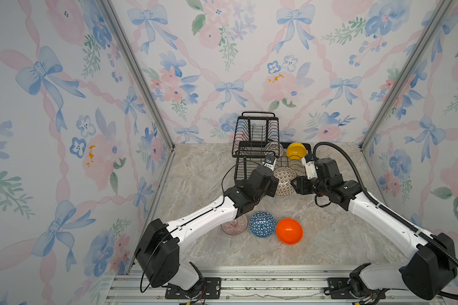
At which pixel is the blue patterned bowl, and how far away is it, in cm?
(262, 224), 90.6 cm
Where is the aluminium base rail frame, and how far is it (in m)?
(264, 284), 0.765 m
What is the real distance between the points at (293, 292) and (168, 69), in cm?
106.9
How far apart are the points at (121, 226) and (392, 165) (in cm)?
127.2
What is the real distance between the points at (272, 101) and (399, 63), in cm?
58.5
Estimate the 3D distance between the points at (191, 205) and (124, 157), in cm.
35.2
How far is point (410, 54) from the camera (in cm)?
85.9
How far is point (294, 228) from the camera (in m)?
0.86
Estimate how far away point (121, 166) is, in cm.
80.4
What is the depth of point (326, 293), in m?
0.73
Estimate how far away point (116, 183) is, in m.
0.78
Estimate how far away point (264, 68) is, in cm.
91.3
